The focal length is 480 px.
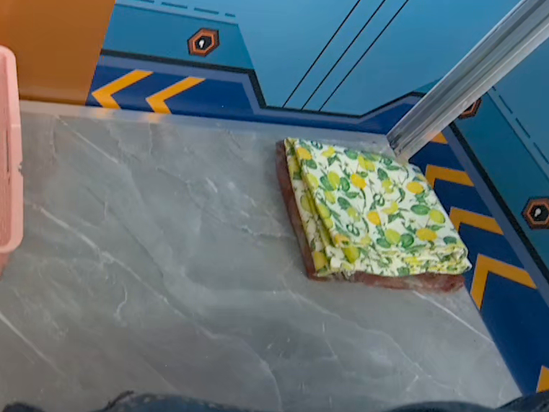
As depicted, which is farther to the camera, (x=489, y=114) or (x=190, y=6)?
(x=489, y=114)

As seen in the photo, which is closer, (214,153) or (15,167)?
(15,167)

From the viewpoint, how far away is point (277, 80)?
2.504 feet

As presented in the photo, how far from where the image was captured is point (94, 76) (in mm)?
619

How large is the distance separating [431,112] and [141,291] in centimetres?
61.8

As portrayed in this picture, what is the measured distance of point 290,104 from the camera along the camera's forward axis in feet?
2.696

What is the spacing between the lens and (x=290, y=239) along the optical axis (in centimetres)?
69.5

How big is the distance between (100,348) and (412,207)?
46.2 cm

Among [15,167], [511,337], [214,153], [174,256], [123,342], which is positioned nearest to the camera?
[15,167]

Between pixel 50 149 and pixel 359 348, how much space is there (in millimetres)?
450

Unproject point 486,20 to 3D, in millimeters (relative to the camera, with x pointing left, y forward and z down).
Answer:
(-291, 824, -254)

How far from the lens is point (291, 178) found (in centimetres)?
70.0

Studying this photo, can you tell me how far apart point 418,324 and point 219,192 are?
1.026 feet

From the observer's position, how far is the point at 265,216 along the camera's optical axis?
693mm

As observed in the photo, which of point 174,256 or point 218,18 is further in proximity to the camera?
point 218,18

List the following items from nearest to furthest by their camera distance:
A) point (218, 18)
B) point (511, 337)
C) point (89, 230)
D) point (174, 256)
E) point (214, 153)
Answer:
point (89, 230), point (174, 256), point (218, 18), point (214, 153), point (511, 337)

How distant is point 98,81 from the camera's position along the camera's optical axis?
0.628 meters

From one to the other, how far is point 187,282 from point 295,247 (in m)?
0.178

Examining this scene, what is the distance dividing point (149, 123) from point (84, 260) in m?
0.235

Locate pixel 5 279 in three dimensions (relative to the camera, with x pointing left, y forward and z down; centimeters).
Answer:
(27.5, 44.9, 7.2)

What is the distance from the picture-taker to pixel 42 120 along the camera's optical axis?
57.6cm

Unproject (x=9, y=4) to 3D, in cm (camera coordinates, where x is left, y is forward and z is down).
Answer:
(29.5, 48.7, -21.5)

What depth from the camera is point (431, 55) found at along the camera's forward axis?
0.849 m
